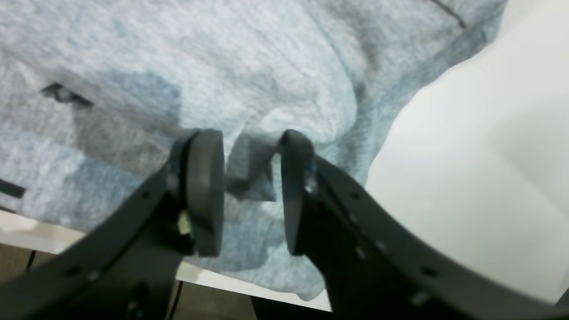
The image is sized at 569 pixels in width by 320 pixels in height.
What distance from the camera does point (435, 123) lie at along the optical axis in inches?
7.10

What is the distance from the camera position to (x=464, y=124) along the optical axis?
0.186 m

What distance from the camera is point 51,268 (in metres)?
0.053

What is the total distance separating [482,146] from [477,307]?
0.590 feet

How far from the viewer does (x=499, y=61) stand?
0.563ft

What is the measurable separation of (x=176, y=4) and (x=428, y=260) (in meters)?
0.106

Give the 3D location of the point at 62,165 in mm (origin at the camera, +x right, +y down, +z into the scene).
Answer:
(-92, 2, 115)

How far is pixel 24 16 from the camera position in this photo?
3.61 inches

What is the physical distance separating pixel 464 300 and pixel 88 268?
0.068 meters

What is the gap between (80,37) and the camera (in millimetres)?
95

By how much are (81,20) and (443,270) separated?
0.414 ft

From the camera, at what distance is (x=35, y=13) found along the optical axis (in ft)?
0.303

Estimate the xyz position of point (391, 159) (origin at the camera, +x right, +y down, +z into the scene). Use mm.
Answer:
(65, 0, 183)

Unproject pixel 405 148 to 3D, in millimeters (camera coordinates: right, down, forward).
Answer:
(73, -7, 182)

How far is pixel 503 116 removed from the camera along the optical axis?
7.47 inches

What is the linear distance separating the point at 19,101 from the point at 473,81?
0.223m

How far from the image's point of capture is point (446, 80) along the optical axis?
16.9 centimetres
